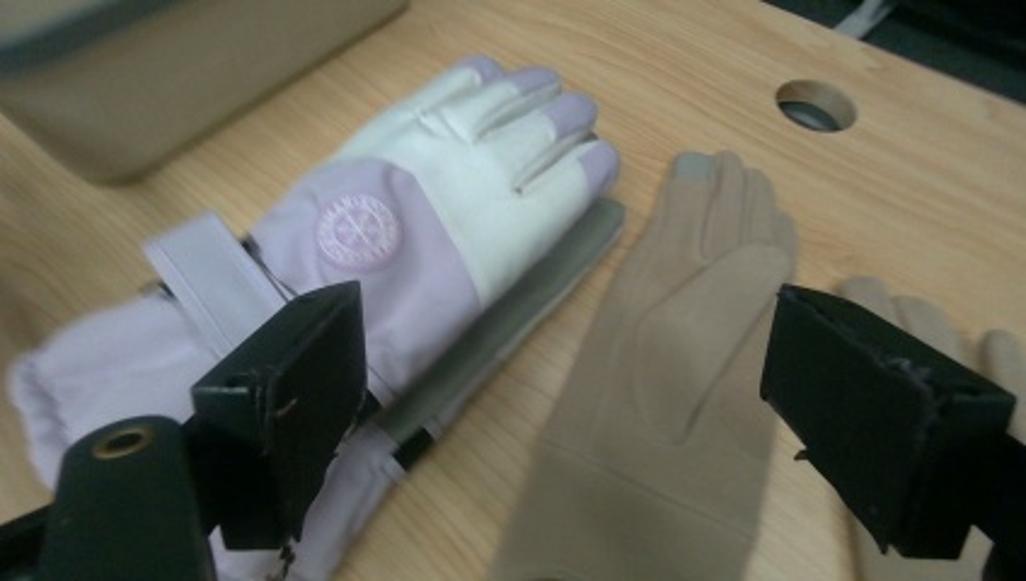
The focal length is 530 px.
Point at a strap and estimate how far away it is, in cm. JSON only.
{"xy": [226, 291], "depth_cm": 17.0}
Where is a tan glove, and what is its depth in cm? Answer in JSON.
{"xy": [678, 364], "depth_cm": 23.8}
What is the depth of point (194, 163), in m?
0.298
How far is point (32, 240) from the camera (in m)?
0.267
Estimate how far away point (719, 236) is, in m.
0.273
